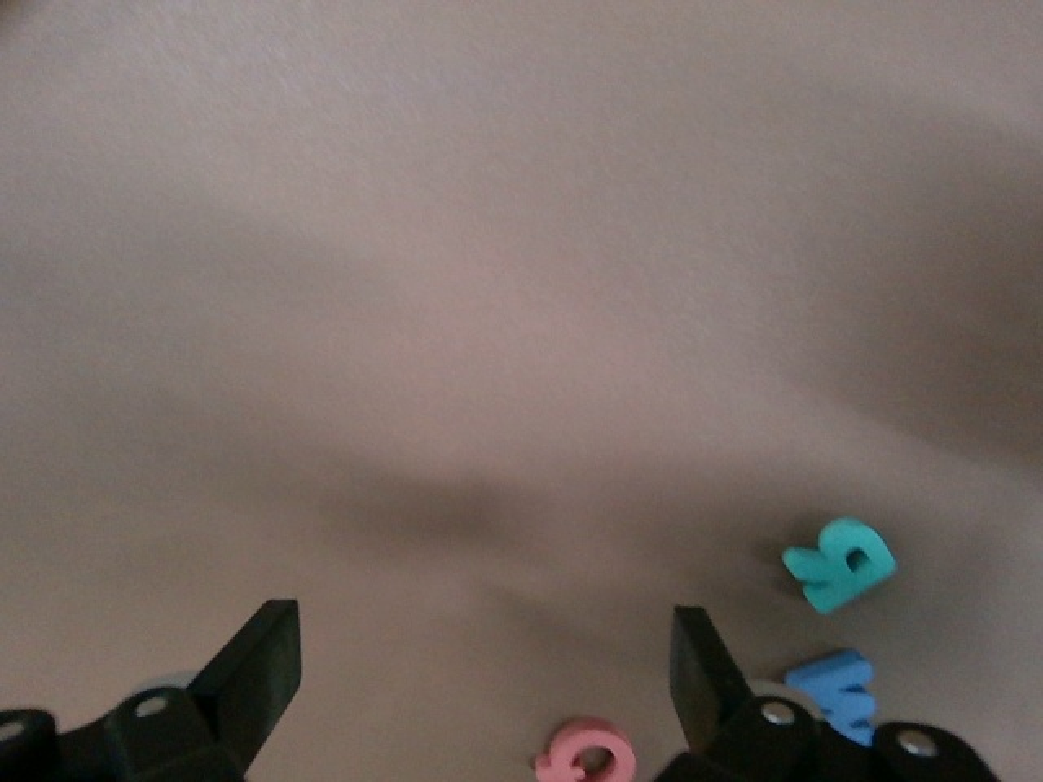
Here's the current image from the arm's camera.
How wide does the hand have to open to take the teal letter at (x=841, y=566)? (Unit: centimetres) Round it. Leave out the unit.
3
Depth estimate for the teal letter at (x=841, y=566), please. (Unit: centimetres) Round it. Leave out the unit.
23
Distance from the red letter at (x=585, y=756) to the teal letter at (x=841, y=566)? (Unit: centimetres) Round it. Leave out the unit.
12
